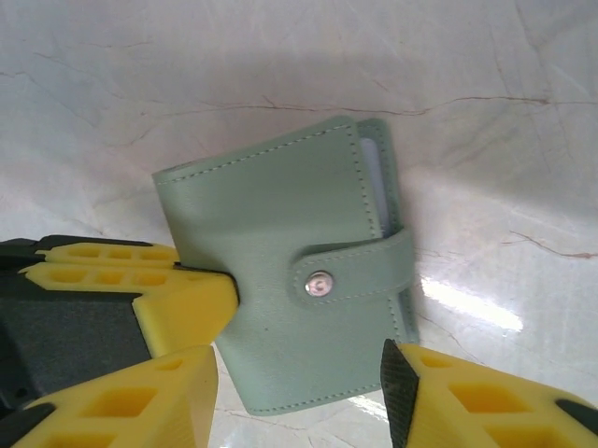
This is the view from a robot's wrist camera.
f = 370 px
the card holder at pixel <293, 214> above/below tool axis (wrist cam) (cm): up: 2.1
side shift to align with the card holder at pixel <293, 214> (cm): left: 0.2
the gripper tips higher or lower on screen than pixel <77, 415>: higher
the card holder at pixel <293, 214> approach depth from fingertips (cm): 4.5
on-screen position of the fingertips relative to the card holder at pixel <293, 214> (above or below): below
